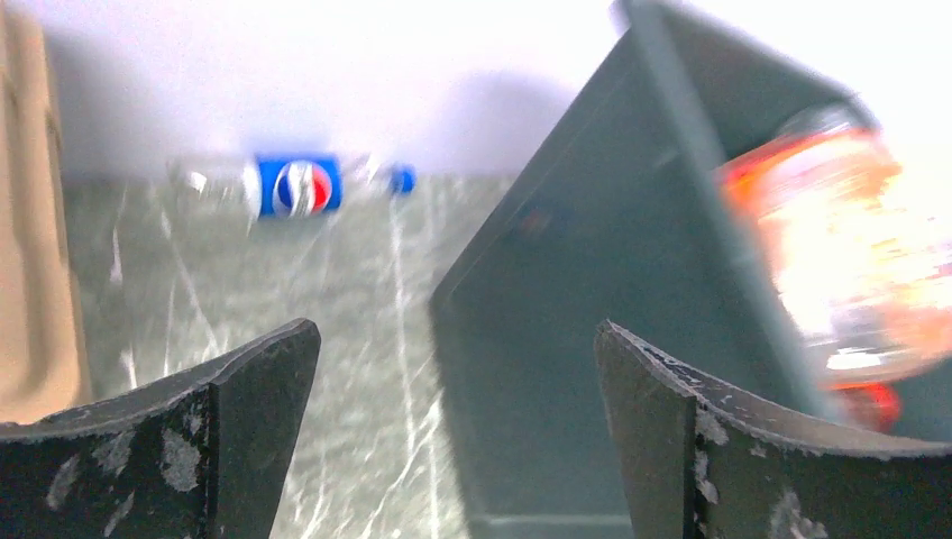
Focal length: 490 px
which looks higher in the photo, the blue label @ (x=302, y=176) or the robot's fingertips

the blue label @ (x=302, y=176)

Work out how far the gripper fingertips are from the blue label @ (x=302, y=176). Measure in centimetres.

35.1

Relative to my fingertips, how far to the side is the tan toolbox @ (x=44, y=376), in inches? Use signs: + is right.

-6.4

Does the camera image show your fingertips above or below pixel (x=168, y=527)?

above

